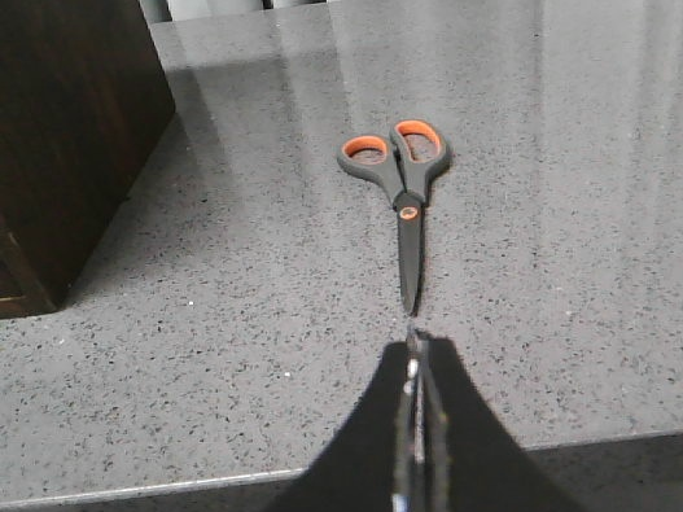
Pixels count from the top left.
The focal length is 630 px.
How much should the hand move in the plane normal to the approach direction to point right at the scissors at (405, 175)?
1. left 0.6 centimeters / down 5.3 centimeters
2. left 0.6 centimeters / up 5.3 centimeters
1
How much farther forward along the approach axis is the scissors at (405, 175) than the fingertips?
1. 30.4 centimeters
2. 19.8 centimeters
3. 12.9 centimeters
1
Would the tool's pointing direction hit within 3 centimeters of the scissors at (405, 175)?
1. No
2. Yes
1
